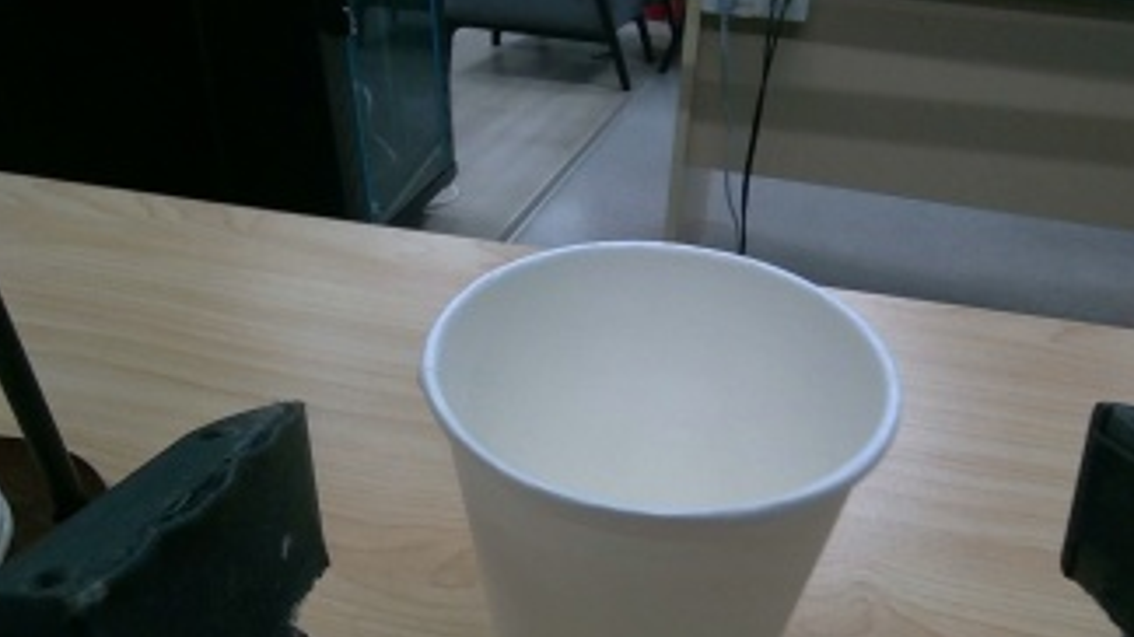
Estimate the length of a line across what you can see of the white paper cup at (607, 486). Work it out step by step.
Physical span ≈ 6.3 cm
Endpoints: (424, 389), (798, 588)
Apparent span = sqrt((798 - 424)^2 + (588 - 389)^2) = 424 px
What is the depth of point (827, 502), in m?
0.100
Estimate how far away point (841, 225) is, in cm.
203.4
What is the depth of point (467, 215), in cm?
196.0
